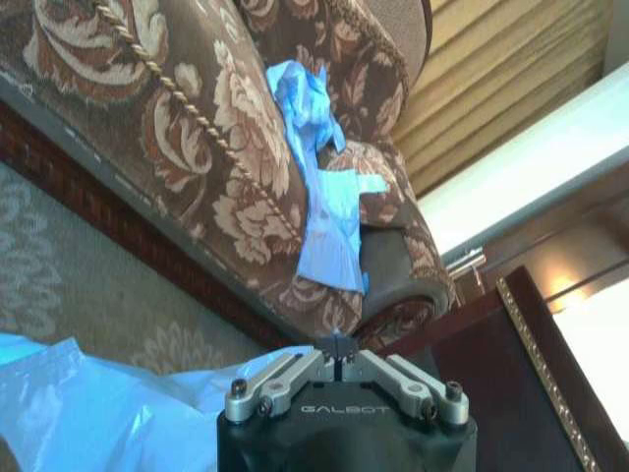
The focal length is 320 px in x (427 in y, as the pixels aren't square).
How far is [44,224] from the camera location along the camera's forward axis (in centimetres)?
68.5

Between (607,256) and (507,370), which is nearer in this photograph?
(507,370)

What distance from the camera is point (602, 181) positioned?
1.90 metres

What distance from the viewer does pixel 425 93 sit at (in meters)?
2.53

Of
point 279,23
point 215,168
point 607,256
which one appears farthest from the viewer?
point 607,256

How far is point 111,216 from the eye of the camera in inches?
27.34

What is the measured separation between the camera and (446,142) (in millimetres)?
2846

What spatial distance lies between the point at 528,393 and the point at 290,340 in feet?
2.85

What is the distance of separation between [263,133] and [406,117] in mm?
2200

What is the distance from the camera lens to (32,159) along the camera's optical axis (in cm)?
58.7

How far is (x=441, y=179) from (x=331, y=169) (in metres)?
2.27

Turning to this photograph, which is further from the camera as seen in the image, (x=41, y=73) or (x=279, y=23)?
(x=279, y=23)

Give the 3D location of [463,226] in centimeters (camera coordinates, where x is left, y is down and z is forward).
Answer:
(-99.5, -6.5, 221.1)

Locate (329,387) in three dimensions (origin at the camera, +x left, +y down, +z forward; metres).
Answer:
(-0.005, 0.052, 0.150)

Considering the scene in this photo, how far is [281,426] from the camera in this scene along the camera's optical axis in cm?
12.3

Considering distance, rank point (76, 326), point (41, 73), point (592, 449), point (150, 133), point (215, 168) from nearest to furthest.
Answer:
point (592, 449)
point (41, 73)
point (150, 133)
point (215, 168)
point (76, 326)

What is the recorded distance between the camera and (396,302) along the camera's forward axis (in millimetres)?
1151

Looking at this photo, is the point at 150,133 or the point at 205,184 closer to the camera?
the point at 150,133

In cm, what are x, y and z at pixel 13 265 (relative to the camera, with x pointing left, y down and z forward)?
(59.2, 3.8, 61.1)

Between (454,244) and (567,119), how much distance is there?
943mm

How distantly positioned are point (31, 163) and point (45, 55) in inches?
9.17

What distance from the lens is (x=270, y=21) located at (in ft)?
3.40

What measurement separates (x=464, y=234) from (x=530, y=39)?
1.26 metres
